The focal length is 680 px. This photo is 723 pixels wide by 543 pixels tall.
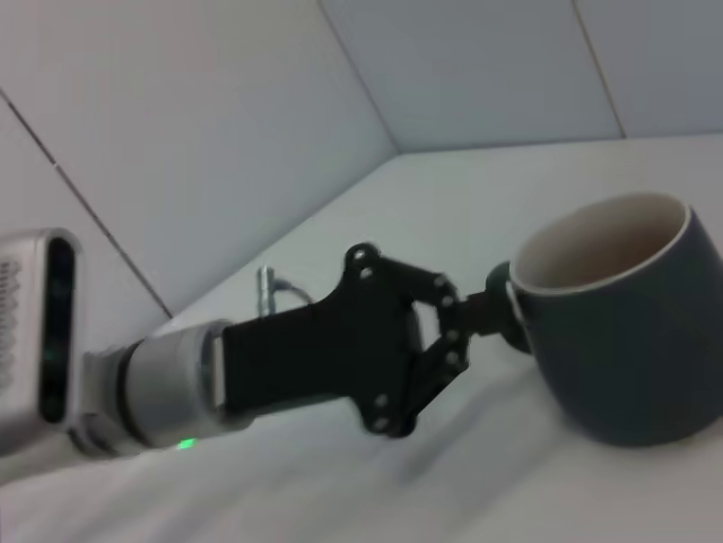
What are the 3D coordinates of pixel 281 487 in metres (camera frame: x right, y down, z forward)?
(-0.054, 0.132, 0.426)

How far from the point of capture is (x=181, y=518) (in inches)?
17.84

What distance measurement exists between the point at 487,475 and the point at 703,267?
144mm

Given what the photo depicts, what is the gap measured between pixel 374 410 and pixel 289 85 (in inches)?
25.17

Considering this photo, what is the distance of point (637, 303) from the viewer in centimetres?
28.0

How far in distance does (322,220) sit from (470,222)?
28.5 centimetres

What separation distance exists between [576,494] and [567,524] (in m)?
0.02

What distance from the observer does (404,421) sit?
0.31 meters

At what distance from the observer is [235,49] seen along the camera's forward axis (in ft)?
2.71

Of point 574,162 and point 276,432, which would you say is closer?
point 276,432

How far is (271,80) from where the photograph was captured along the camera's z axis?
0.85m

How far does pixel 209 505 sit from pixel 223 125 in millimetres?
513

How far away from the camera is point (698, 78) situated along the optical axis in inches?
20.01

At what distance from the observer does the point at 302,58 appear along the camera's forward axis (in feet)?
2.84

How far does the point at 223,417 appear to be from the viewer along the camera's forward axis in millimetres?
335

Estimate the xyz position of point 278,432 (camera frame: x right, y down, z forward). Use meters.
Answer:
(-0.064, 0.112, 0.482)

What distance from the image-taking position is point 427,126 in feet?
2.75

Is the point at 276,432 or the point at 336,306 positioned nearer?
the point at 336,306

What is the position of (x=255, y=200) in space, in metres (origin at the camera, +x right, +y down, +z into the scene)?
(-0.144, -0.092, 0.870)

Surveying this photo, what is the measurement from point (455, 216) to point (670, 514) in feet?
1.34

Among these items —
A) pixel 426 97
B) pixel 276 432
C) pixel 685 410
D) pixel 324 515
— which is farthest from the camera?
pixel 426 97

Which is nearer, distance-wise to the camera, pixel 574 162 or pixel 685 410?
pixel 685 410

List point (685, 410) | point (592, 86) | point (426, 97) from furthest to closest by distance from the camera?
point (426, 97)
point (592, 86)
point (685, 410)
